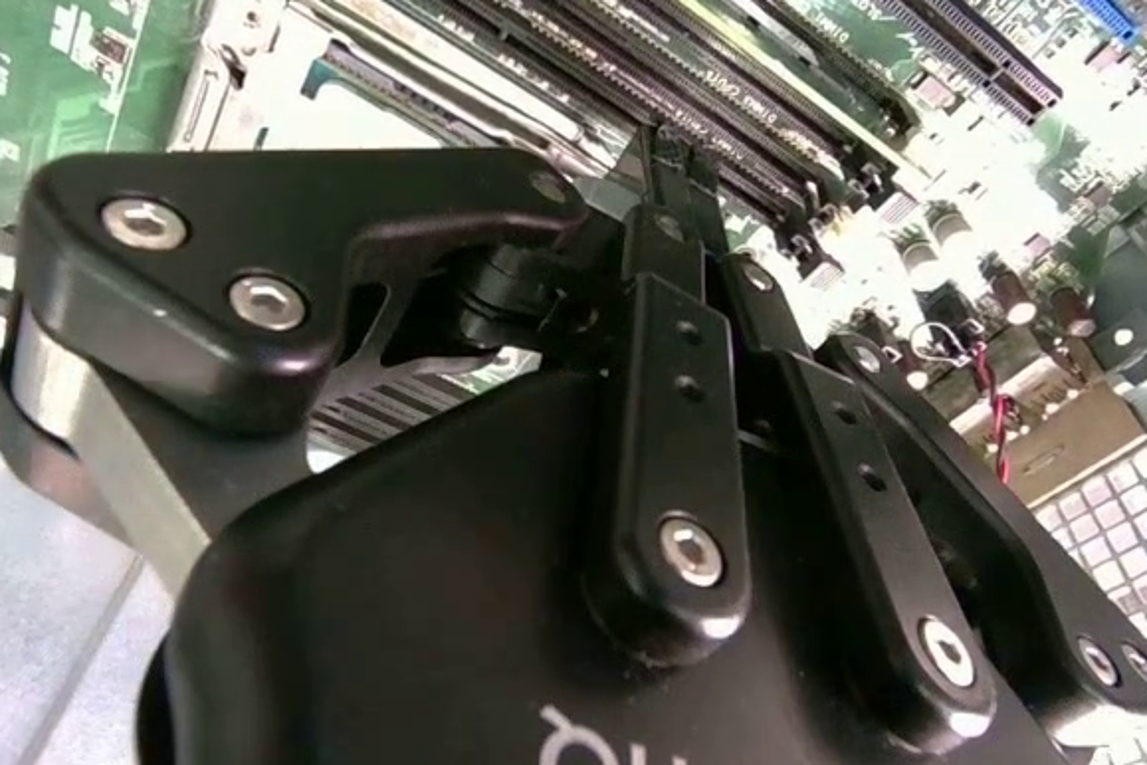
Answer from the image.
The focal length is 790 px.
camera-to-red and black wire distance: 0.17m
